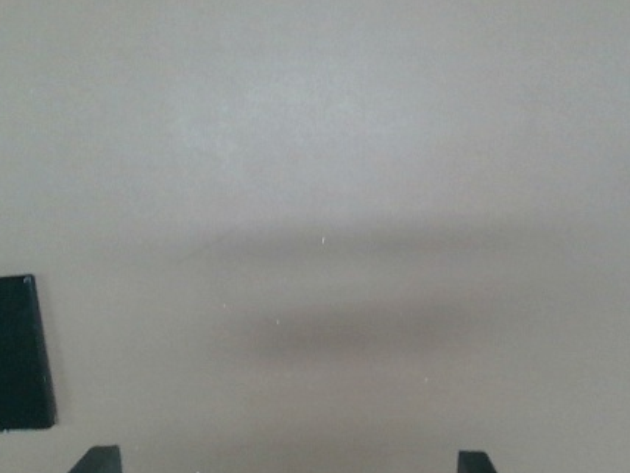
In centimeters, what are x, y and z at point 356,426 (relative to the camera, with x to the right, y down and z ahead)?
(4.3, 19.5, 57.8)

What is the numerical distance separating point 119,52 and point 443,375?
17.43 inches

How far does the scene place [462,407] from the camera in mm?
575

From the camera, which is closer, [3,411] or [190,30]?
[190,30]

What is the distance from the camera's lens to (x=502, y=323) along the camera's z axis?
566mm

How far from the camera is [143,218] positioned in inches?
21.94

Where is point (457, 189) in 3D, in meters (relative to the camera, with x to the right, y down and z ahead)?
(0.138, -0.046, 0.552)

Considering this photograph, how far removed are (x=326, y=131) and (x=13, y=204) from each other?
309 millimetres

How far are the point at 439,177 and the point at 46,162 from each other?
0.377 m

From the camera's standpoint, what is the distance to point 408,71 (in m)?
0.540

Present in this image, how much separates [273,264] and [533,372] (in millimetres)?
287

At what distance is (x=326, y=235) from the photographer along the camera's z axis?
21.95 inches

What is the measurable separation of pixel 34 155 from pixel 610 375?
2.008ft

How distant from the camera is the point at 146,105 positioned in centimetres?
54.5

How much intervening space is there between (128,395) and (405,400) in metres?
0.281

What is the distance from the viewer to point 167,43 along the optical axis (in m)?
0.539

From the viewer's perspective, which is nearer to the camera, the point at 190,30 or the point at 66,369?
the point at 190,30

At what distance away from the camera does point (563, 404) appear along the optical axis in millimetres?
573

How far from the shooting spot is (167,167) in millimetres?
552

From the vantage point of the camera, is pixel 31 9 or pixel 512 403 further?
pixel 512 403

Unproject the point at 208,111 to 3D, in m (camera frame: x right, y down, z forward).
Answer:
(-0.100, -0.118, 0.545)
